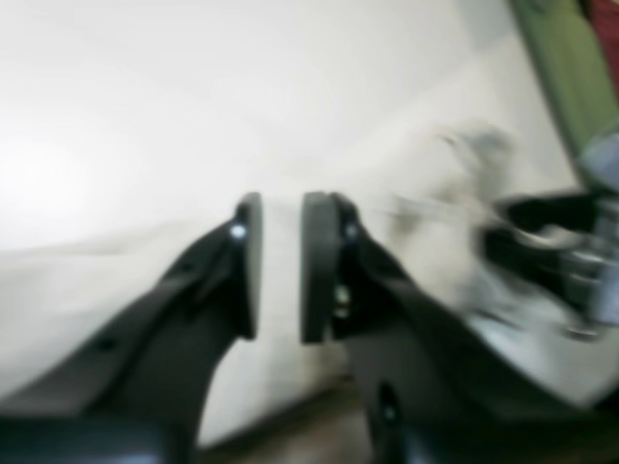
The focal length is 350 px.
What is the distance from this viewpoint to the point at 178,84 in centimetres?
25.2

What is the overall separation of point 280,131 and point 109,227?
5.70 inches

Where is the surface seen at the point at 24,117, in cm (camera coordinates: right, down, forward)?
(-17.1, -6.9, 19.8)

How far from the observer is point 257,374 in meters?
0.219

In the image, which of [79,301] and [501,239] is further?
[501,239]

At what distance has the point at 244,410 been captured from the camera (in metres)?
0.210

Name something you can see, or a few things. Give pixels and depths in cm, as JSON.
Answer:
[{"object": "table", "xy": [60, 129], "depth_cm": 20.7}]

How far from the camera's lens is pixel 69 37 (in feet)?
0.733

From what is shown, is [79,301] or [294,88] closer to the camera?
[79,301]

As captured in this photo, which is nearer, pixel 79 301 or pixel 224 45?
pixel 79 301

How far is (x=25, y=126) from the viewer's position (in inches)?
7.77

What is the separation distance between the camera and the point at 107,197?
21.0 cm

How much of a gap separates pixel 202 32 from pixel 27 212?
0.600 ft

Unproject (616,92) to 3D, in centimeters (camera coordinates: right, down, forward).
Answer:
(46.2, -21.1, 55.4)

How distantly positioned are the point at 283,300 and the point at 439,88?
29.0cm

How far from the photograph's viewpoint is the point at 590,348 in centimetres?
38.4

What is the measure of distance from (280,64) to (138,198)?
0.167 metres

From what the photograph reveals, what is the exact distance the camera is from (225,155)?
25.3cm
